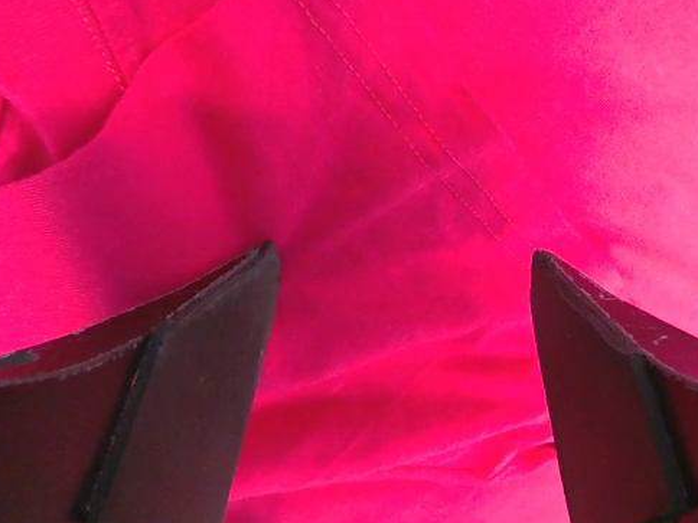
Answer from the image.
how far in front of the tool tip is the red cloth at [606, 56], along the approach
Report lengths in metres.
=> It's 0.058 m.
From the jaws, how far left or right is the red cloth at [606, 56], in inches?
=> Estimate: 2.4 in right.
